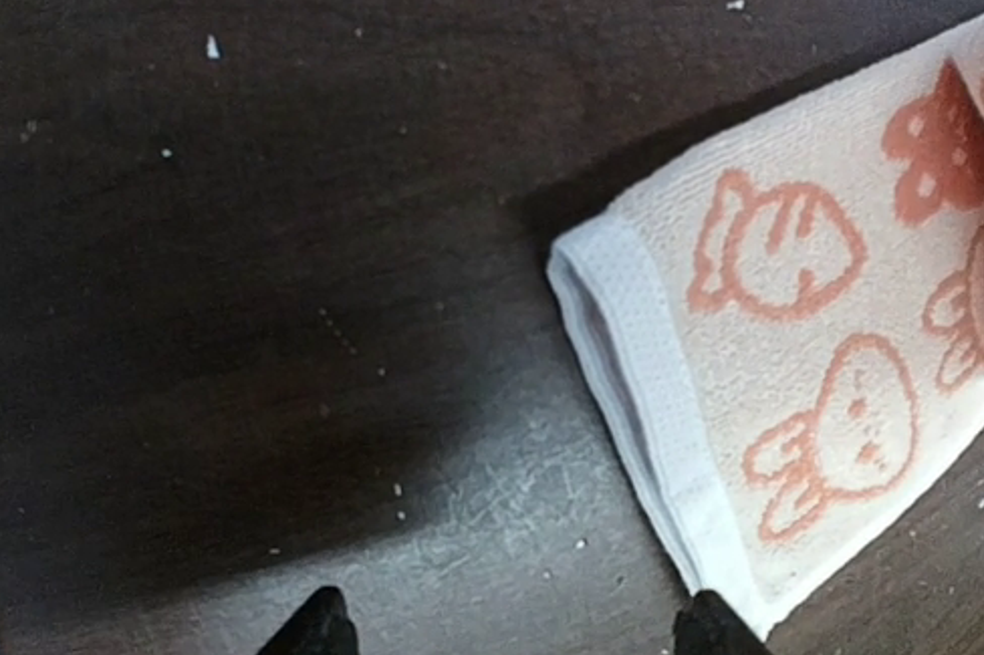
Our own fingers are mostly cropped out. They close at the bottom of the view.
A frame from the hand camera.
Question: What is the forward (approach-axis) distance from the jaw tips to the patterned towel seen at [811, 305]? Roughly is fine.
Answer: Approx. 78 millimetres.

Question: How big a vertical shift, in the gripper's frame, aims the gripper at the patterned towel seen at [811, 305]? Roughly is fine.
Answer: Should be 15 millimetres up.

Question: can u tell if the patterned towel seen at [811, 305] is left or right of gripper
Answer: Going by the photo, right.

